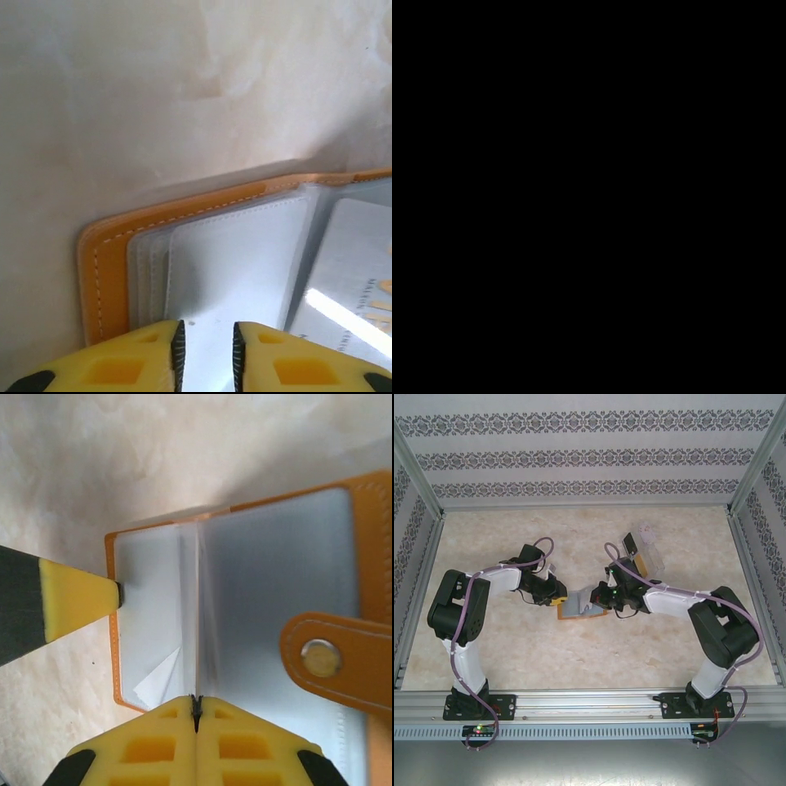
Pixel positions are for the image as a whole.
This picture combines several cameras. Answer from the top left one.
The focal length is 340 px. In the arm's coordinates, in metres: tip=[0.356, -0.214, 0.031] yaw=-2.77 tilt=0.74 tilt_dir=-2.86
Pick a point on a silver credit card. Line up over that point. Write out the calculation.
Silver credit card: at (377, 278)
Spot straight below the gripper: (196, 325)
Error right in the picture ≈ 0.062 m
Error up in the picture ≈ -0.003 m
Picture right, in the arm's axes = (cos(yaw), sin(yaw)) = (cos(-2.77), sin(-2.77)) = (-0.932, -0.363)
Picture up, in the arm's axes = (-sin(yaw), cos(yaw)) = (0.363, -0.932)
Move = error right × picture right + error up × picture up = 0.062 × (-0.932, -0.363) + (-0.003) × (0.363, -0.932) = (-0.059, -0.020) m
Goal = tip + move = (0.356, -0.214) + (-0.059, -0.020) = (0.297, -0.234) m
Distance to move = √((-0.059)² + (-0.020)²) = 0.062 m
Lined up already (within 0.02 m)? 0.062 ≥ 0.02, so no
